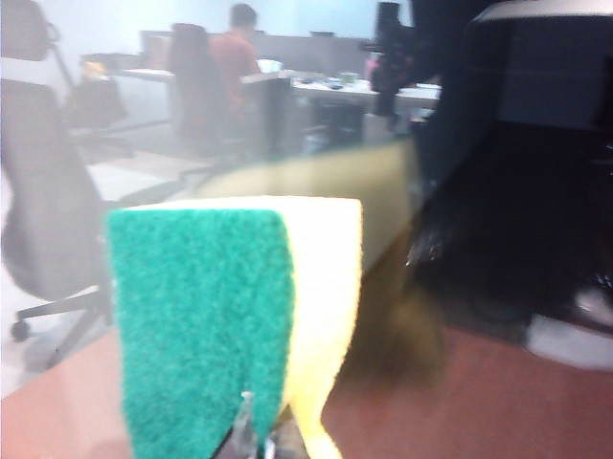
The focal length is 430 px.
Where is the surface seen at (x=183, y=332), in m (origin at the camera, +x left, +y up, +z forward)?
(0.032, -0.026, 0.108)

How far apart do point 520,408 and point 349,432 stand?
0.706 feet

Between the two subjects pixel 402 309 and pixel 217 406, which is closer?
pixel 217 406

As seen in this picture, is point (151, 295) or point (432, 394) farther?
point (432, 394)

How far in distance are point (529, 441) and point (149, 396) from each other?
1.675ft

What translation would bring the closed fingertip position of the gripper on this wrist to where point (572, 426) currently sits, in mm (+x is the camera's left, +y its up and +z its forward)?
(-313, -195, 414)

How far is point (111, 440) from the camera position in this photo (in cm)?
46.7

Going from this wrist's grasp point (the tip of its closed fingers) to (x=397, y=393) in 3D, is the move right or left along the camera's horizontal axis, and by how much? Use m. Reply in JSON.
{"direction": "right", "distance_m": 0.116}

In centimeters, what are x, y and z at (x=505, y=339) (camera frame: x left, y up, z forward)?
(-28.6, -16.6, 64.9)

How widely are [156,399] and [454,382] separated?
530mm

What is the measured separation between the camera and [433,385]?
0.559 m

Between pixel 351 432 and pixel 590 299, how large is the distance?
0.469 m

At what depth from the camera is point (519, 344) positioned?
0.640m

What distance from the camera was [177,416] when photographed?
10.8 centimetres

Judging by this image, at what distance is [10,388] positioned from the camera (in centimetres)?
50.8

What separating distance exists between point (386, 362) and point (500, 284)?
0.283m

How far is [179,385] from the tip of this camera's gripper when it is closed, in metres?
0.027

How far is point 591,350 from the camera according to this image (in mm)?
633

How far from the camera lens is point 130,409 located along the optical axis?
0.114 m

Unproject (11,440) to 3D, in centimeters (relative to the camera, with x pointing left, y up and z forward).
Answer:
(31.9, -22.6, 45.9)

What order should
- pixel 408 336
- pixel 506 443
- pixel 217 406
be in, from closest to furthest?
pixel 217 406 < pixel 506 443 < pixel 408 336

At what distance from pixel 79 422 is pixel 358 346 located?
354 mm

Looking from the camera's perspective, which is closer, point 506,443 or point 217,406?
point 217,406

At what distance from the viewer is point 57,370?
0.553m

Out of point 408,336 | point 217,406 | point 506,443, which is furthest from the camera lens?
point 408,336

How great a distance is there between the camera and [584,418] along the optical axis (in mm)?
521
